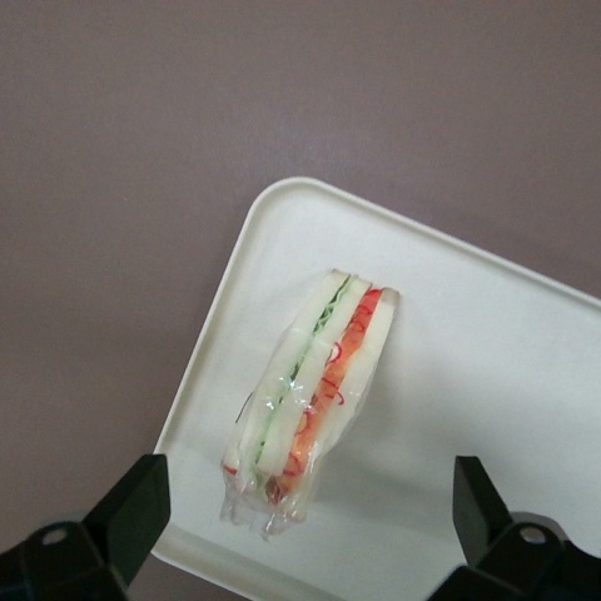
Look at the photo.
> How much reach is still needed along the approach axis to get level with the sandwich at (x=312, y=391)?
9.8 cm
> Compute the lateral displacement of the sandwich at (x=312, y=391) from the center of the fingertips.
left: 0.8 cm
